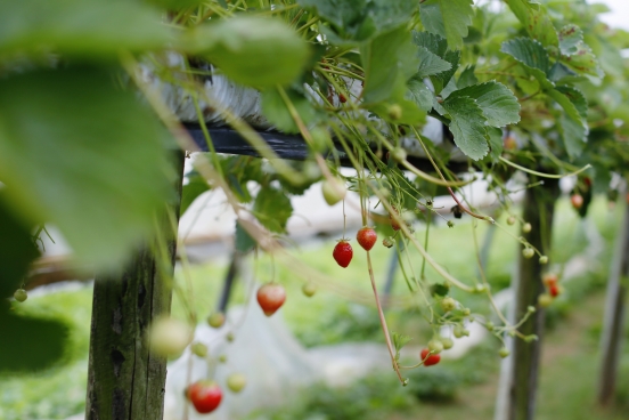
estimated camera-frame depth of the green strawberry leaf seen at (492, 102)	0.753 m.
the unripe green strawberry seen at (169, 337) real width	0.025 m.
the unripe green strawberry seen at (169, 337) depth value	0.460 m.
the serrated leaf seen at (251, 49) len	0.068 m.
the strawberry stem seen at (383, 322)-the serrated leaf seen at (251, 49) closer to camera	The serrated leaf.
